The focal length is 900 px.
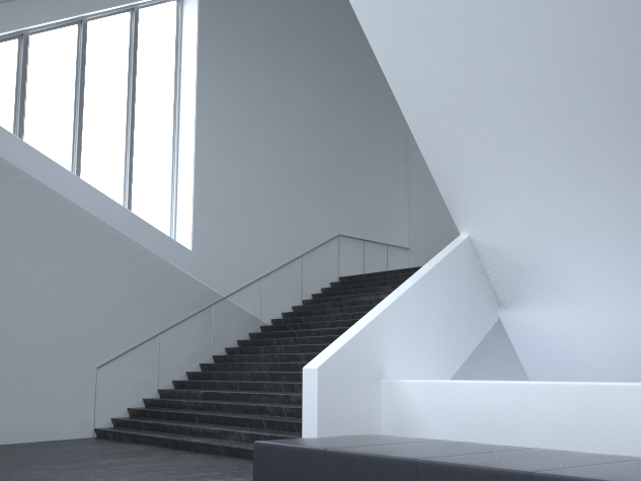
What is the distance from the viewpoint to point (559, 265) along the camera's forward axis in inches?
602

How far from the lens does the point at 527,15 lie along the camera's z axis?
36.4ft

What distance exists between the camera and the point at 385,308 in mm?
13372

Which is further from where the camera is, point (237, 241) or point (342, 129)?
point (342, 129)

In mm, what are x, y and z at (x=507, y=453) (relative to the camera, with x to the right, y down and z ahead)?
(1525, 1730, 7255)

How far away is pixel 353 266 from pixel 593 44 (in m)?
13.7

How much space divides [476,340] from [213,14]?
9443mm

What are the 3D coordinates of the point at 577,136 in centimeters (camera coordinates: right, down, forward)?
(356, -144, 1223)

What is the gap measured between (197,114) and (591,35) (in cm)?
1080

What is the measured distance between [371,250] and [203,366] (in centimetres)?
709

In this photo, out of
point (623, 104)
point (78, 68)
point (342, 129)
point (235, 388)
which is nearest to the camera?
point (623, 104)

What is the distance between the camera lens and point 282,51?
72.5ft

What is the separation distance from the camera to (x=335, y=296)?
21.5 m

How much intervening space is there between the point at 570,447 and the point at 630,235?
4.21 metres

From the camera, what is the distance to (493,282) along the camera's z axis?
1753 centimetres

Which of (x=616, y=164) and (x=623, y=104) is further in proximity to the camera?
(x=616, y=164)

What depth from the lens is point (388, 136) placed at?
84.0 ft

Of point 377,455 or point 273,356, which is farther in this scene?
point 273,356

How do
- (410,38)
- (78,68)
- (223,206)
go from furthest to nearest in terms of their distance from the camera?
(223,206) > (78,68) > (410,38)

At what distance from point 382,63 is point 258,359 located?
677cm

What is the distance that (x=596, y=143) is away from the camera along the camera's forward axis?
1207 cm

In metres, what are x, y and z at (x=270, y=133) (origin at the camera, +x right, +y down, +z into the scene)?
(-1.18, -2.56, 21.50)

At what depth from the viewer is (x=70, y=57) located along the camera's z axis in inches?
702
